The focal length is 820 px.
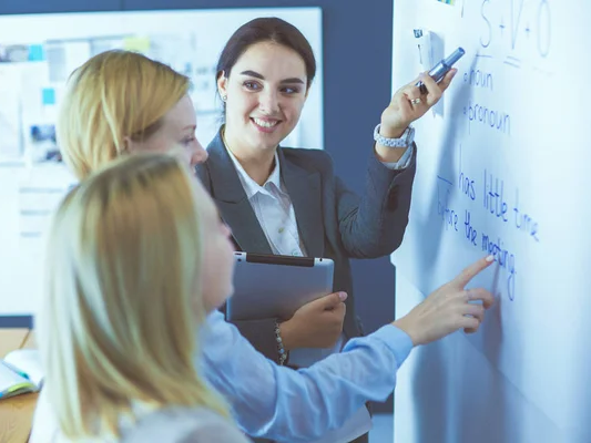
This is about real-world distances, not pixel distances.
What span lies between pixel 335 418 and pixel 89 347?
47 centimetres

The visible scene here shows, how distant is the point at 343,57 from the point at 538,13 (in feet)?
6.84

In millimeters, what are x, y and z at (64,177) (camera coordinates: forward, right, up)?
(3212, -908, 172)

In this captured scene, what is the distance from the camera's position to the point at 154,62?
4.00ft

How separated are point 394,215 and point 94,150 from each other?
0.66 meters

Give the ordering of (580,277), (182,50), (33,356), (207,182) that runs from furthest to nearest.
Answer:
(182,50) → (33,356) → (207,182) → (580,277)

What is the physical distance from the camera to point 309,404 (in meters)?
1.15

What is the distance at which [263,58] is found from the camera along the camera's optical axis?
5.36 feet

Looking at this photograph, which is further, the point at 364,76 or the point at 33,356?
the point at 364,76

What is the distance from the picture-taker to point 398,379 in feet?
6.55

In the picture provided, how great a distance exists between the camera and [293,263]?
1451 mm

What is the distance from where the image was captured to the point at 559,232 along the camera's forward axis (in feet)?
3.46

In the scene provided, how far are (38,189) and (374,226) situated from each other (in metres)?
2.01

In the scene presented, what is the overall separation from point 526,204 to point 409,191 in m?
0.42

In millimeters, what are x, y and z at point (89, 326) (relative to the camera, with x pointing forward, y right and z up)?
(829, -209, -106)

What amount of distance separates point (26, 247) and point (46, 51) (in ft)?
2.54

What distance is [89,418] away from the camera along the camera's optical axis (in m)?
0.84

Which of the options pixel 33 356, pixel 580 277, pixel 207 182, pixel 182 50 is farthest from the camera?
pixel 182 50

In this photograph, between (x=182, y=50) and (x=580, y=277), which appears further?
(x=182, y=50)

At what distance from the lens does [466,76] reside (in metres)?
1.37

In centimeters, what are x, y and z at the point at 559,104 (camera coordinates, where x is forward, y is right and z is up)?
(103, 33, 15)

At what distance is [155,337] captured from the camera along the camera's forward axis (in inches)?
32.8

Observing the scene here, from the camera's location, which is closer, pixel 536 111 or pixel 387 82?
pixel 536 111
